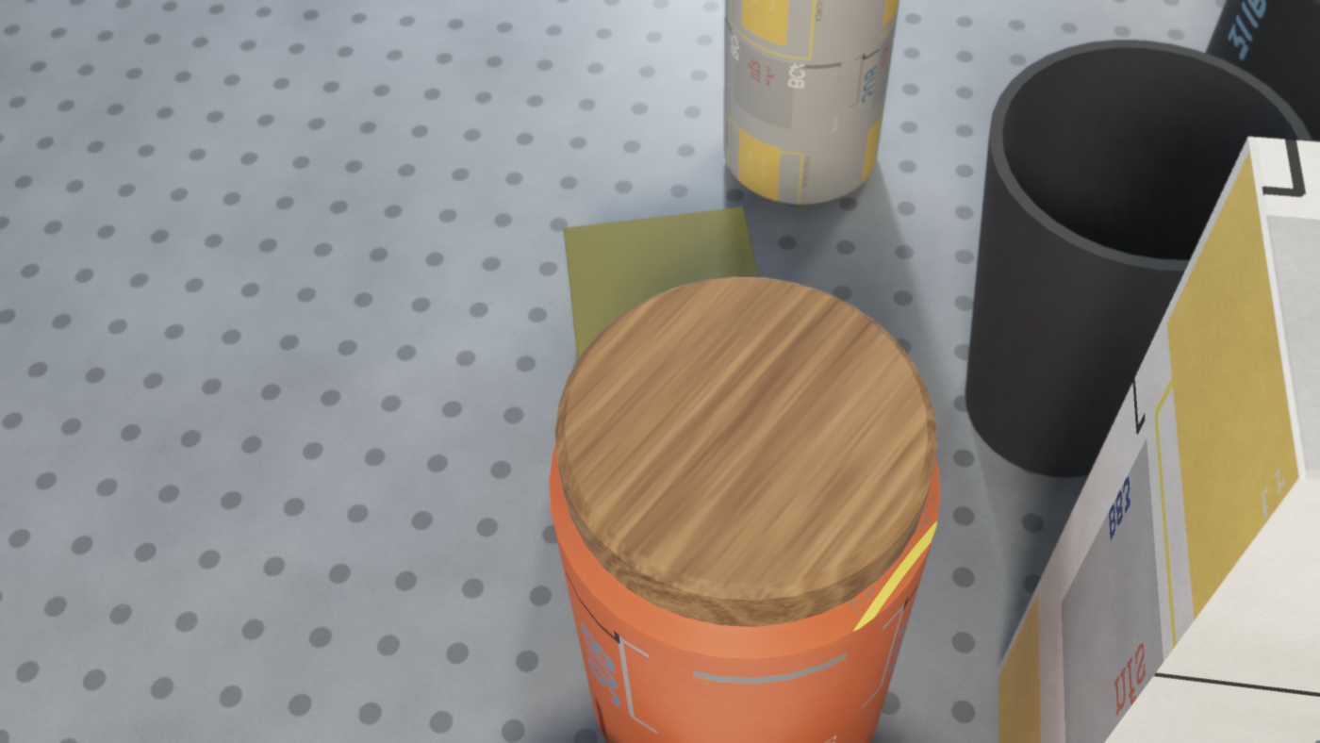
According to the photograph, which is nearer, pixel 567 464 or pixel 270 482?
pixel 567 464

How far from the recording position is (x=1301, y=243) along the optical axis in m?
0.169

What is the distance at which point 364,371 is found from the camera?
15.97 inches

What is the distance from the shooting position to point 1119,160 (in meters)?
0.347

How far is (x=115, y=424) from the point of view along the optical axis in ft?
1.305

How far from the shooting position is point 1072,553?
0.876ft

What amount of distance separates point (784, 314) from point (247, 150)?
0.284m

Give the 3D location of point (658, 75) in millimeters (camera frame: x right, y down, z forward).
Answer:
(-1, -109, 478)

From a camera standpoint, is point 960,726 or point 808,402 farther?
point 960,726

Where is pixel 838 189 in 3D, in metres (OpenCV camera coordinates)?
(0.060, -0.060, 0.430)

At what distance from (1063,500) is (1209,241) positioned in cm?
18.8

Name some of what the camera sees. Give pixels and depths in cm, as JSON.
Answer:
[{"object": "cup", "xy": [1115, 185], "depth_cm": 35.3}]

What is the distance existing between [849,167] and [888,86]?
6.3 centimetres

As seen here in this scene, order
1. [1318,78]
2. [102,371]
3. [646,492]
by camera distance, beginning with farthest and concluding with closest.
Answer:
[102,371] → [1318,78] → [646,492]

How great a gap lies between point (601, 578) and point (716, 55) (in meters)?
0.293

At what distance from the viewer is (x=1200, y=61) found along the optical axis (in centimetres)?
31.7

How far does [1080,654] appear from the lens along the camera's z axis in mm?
250

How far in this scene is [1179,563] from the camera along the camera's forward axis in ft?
0.635
